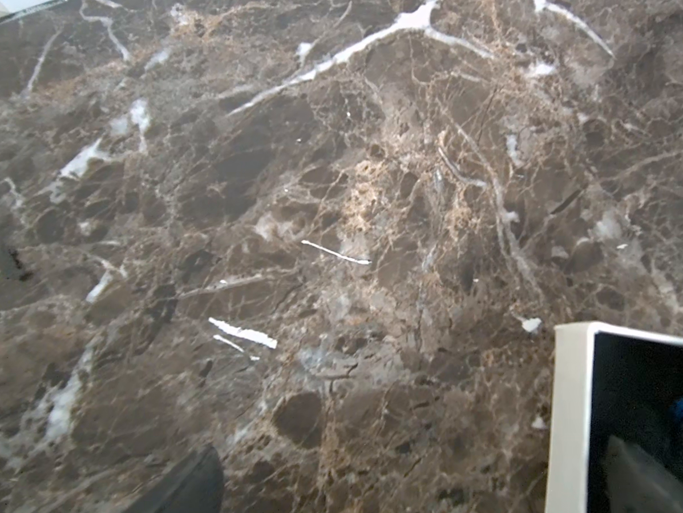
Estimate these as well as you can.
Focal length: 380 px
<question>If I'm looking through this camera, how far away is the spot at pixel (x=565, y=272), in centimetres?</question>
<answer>~13.6 cm</answer>
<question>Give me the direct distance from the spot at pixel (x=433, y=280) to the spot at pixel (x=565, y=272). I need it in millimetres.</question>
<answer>~52 mm</answer>
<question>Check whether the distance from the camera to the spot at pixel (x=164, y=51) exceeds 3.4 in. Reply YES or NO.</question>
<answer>YES</answer>
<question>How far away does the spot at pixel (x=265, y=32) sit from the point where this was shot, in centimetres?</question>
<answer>~19.6 cm</answer>
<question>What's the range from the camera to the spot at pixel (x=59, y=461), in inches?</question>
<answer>~5.6 in</answer>
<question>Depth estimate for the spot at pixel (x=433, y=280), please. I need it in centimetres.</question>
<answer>~14.2 cm</answer>
